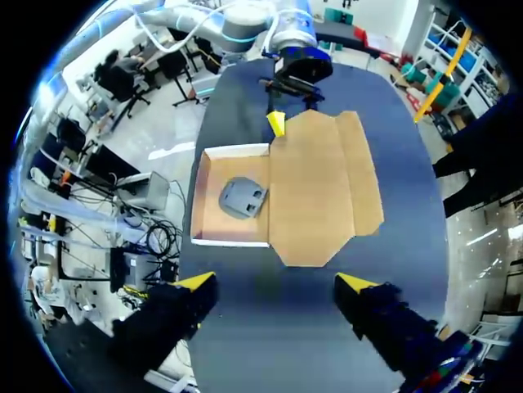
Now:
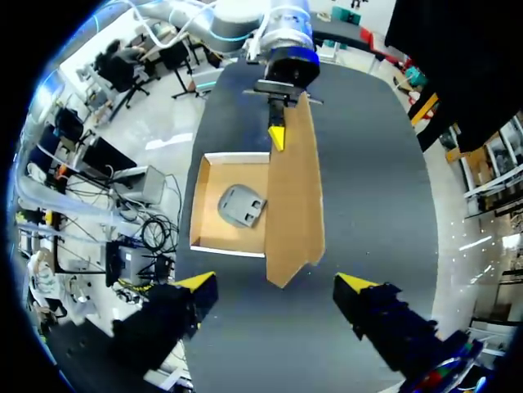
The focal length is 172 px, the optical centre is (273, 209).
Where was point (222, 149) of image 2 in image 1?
[222, 143]
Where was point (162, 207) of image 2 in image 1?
[166, 213]
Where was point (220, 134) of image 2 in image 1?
[220, 131]
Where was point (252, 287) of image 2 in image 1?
[256, 281]
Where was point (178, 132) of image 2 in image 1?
[180, 141]
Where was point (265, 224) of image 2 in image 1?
[267, 213]
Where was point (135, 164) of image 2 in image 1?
[138, 172]
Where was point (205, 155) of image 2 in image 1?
[205, 150]
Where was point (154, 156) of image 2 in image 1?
[157, 165]
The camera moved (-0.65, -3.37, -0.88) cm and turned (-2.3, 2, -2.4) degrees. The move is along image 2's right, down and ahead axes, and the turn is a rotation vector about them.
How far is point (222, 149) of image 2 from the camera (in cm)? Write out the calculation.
Match in image 1: (222, 143)
Lens distortion: too large to triangulate
Depth ≈ 38.2 cm
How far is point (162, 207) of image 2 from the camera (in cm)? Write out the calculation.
Match in image 1: (166, 213)
Lens distortion: too large to triangulate
Depth ≈ 102.7 cm
